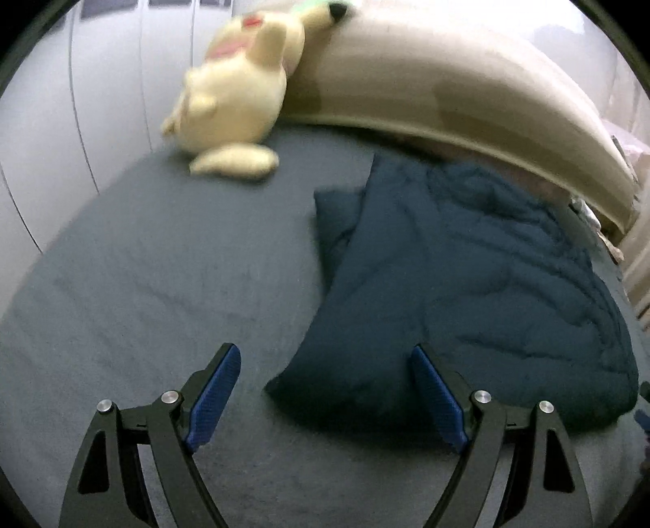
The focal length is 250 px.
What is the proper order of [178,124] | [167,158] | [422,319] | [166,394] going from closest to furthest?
[166,394]
[422,319]
[178,124]
[167,158]

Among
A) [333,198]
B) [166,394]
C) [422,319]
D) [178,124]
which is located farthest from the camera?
[178,124]

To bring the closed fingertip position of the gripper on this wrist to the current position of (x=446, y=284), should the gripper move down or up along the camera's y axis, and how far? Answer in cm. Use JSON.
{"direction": "up", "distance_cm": 3.1}

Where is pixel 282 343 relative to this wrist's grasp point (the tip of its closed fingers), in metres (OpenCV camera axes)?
(-0.026, 0.006, 0.021)

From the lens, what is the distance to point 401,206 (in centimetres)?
19.6

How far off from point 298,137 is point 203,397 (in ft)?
1.386

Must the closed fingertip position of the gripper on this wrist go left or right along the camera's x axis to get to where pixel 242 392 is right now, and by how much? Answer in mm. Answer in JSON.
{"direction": "left", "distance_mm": 47}

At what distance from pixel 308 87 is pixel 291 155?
0.178 metres

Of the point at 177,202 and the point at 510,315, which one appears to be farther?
the point at 177,202

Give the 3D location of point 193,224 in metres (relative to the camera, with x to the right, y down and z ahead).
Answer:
(-0.125, -0.051, 0.208)

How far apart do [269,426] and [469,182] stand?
0.319m

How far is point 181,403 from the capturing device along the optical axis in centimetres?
6.6

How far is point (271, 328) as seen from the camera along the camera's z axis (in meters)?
0.157

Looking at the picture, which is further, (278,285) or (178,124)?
(178,124)

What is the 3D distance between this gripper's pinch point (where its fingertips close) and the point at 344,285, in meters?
0.033

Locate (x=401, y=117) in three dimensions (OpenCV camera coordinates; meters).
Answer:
(0.138, -0.289, 0.363)

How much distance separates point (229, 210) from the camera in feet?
0.744

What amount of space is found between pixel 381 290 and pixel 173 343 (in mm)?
135

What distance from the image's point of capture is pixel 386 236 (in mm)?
165

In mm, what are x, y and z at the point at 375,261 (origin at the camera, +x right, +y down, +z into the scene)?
(31, -10, 149)

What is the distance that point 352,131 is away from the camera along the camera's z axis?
1.460 feet

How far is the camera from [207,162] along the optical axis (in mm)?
264

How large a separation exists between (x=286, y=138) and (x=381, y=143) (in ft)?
0.608

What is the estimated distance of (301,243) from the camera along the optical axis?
0.211 meters

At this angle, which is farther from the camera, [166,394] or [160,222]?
[160,222]

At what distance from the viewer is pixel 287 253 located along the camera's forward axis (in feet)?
0.658

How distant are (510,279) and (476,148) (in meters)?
0.352
